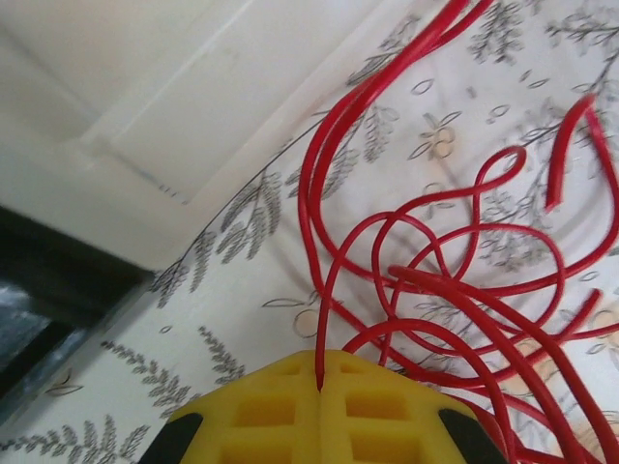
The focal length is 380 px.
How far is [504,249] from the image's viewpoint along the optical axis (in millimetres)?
109

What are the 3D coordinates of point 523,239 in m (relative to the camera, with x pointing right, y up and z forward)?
(0.062, -0.002, 0.109)

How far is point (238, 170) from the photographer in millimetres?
75

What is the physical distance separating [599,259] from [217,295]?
112 millimetres

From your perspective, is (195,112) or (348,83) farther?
(348,83)

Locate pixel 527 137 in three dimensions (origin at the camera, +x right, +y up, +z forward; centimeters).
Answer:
(6.3, 2.8, 10.9)

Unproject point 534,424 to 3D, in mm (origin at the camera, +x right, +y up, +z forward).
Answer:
(65, -57, 110)

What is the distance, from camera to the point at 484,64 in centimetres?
10.9

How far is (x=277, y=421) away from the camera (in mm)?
72

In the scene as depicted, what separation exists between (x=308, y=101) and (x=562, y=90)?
83 mm

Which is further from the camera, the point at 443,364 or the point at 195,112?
the point at 443,364

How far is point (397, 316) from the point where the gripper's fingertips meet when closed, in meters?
0.03

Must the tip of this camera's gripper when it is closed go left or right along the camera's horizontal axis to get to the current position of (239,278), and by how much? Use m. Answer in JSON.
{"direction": "left", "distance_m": 0.023}

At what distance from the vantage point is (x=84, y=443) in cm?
10.7

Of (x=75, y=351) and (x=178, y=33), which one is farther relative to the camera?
(x=178, y=33)

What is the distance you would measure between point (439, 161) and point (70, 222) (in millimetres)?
92

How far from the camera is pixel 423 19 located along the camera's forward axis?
0.354 ft

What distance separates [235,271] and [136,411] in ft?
0.16

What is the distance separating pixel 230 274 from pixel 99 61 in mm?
69

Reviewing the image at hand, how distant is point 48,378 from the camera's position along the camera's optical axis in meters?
0.08

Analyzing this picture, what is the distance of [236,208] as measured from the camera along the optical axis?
107mm

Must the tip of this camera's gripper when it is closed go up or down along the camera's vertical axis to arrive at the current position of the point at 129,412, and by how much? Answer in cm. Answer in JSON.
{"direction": "down", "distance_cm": 1.7}

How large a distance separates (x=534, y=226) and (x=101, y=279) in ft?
0.37

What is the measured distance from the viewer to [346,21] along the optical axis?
72 millimetres

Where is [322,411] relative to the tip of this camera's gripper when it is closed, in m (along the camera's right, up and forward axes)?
(0.000, 0.004, -0.029)
